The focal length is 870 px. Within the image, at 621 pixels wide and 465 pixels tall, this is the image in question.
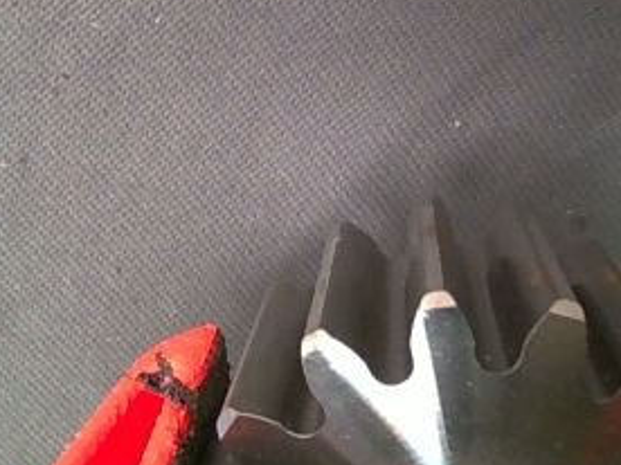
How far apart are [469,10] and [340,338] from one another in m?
0.055

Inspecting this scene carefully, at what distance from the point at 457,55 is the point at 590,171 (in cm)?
2.6

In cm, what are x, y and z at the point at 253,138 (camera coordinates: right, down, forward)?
(-0.8, -1.3, 12.0)

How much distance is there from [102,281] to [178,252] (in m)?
0.012

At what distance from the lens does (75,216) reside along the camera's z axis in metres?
0.127

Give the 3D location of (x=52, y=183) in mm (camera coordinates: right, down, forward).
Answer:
(-36, -7, 125)

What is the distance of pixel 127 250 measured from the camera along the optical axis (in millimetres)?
128

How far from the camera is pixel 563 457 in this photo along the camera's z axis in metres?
0.072

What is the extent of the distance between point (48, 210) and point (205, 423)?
5.6 centimetres

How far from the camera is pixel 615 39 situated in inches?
4.36

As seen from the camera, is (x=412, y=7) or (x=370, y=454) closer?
(x=370, y=454)

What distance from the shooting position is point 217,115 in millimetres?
119

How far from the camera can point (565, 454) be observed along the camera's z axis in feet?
0.237

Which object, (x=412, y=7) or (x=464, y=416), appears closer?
(x=464, y=416)

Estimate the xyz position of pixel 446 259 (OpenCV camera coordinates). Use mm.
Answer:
(13, 2, 82)

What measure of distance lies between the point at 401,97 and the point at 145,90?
35 mm

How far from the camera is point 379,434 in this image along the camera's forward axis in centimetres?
7.4

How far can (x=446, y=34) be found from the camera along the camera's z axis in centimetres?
11.2

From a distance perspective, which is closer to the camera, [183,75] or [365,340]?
[365,340]

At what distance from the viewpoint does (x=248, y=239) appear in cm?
12.6

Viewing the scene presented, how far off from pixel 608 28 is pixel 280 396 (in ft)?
0.220
